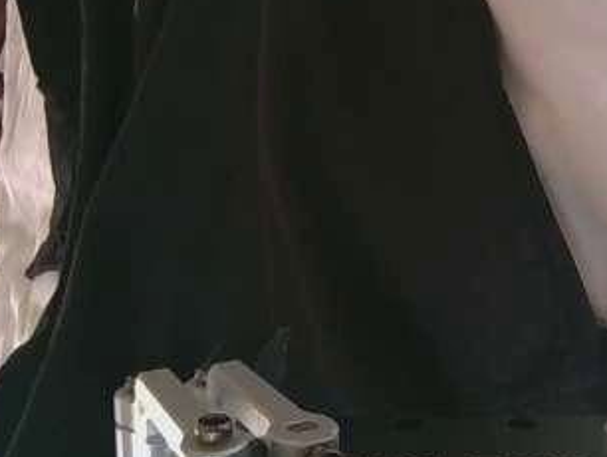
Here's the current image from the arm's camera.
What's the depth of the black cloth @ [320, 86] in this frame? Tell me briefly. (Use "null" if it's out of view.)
Roughly 31.3 centimeters from the viewpoint.
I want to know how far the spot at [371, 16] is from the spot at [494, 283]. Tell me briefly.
Roughly 12.1 centimeters in a straight line.
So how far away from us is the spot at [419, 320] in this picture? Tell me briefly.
Maybe 25.9 centimeters.
